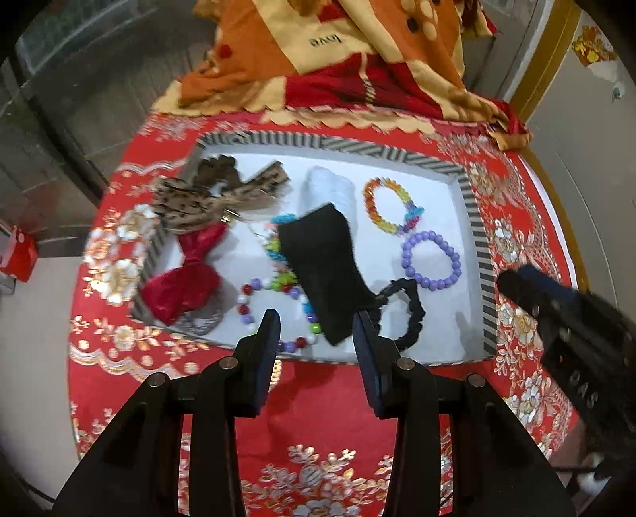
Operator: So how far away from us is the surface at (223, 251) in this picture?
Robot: 0.228m
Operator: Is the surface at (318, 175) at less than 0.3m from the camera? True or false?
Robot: true
